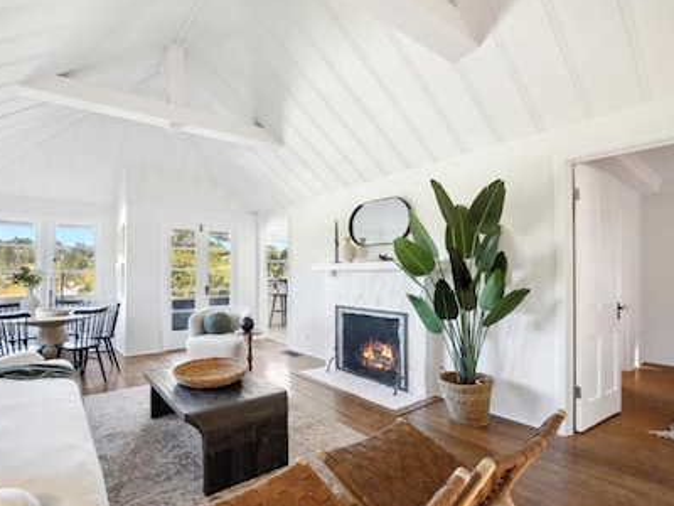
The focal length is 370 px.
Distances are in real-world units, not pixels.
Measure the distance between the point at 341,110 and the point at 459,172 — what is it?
4.10 feet

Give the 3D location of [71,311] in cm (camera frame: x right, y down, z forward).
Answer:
(-322, 71, 393)

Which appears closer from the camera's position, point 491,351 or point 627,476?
point 627,476

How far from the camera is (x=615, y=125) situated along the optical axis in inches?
116

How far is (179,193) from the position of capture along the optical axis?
5.54m

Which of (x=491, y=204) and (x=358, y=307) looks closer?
(x=491, y=204)

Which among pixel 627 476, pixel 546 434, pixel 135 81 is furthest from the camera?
pixel 135 81

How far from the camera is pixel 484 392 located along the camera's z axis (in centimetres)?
312

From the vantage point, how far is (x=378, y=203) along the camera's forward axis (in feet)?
14.5

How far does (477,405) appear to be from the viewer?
10.2ft

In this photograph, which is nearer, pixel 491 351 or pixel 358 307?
pixel 491 351

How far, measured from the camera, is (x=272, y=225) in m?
6.37

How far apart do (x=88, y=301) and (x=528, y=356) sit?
5866 millimetres

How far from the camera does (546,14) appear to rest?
250 cm

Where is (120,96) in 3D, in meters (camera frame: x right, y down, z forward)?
(-1.98, -1.40, 3.12)

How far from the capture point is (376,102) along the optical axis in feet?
11.3

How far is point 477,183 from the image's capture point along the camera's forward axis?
361 centimetres

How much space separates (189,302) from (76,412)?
4015 millimetres

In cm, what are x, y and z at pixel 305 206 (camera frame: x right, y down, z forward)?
(-53, -65, 547)

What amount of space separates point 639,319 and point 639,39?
4.34 meters

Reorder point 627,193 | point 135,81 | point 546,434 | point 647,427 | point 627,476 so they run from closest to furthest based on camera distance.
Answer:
point 546,434, point 627,476, point 647,427, point 135,81, point 627,193

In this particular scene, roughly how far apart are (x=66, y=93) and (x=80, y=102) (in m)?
0.13

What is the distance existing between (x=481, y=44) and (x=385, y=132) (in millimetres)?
1156
